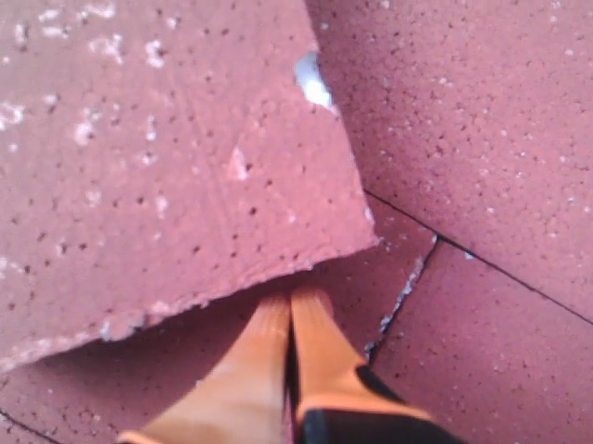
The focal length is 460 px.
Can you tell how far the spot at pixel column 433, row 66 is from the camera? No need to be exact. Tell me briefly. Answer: Roughly 15 cm from the viewpoint.
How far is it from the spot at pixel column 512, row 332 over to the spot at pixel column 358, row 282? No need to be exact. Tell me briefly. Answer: roughly 6 cm
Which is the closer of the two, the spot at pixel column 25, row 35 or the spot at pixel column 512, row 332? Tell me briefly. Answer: Going with the spot at pixel column 25, row 35.
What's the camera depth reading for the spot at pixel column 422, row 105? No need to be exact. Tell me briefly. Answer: 15 cm or so.
